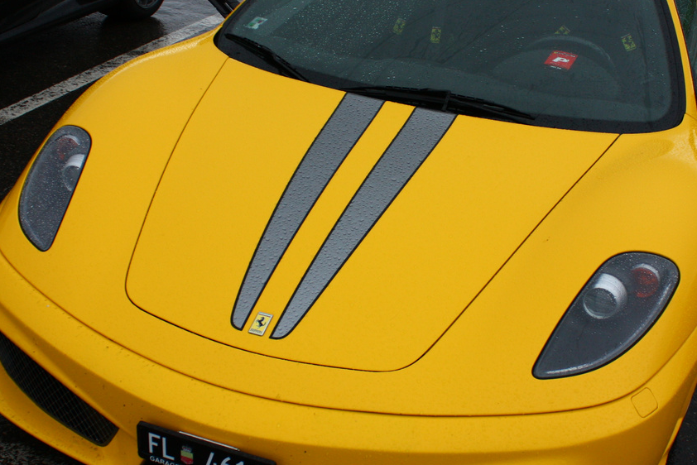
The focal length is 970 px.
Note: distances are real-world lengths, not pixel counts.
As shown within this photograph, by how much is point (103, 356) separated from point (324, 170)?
749mm

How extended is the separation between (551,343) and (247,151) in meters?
1.01

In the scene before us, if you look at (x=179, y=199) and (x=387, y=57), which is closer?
(x=179, y=199)

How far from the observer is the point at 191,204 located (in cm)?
255

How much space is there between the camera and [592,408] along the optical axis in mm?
2111

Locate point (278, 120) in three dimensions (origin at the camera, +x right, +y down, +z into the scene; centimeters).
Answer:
(-20, -32, 280)

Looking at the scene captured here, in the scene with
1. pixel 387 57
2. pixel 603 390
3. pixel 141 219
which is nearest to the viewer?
pixel 603 390

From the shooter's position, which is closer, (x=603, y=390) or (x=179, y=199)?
(x=603, y=390)

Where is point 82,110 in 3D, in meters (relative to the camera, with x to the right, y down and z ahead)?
(-0.81, -0.37, 3.03)

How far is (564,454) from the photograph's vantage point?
206cm

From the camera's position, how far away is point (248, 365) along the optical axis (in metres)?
2.15

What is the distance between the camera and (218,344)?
7.21 feet

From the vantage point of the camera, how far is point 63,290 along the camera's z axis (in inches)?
93.9

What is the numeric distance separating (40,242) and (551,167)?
4.46ft

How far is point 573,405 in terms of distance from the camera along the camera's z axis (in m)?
2.11

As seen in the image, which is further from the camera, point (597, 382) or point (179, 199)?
point (179, 199)

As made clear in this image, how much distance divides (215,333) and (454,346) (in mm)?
537

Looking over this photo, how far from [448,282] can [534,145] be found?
61 centimetres

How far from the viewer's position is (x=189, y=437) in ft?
6.86

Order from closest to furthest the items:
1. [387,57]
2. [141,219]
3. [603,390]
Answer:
[603,390], [141,219], [387,57]

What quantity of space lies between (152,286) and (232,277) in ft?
0.63

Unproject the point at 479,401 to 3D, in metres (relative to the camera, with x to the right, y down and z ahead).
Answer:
(0.28, 0.36, 2.09)

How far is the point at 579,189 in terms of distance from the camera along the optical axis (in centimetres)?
260
